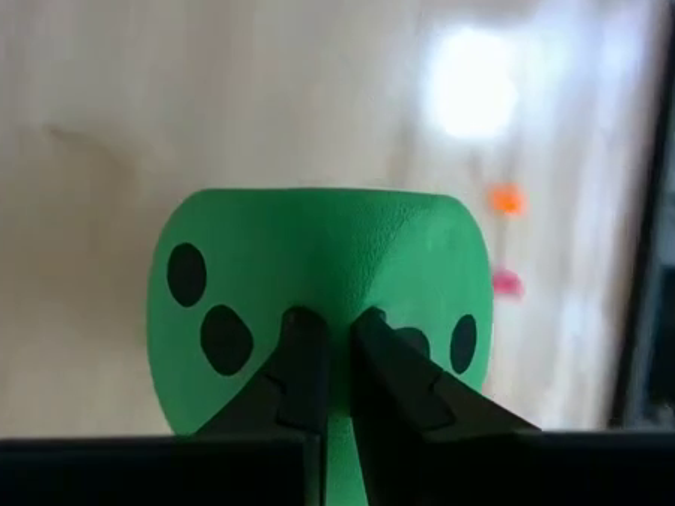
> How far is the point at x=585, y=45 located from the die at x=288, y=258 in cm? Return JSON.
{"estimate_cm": 41.5}
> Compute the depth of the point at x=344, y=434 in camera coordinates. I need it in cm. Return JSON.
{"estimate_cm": 9.8}
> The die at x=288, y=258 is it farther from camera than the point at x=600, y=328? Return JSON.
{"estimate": false}
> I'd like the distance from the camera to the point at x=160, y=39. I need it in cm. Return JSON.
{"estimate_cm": 19.2}
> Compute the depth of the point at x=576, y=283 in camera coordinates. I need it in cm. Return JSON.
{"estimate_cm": 43.9}
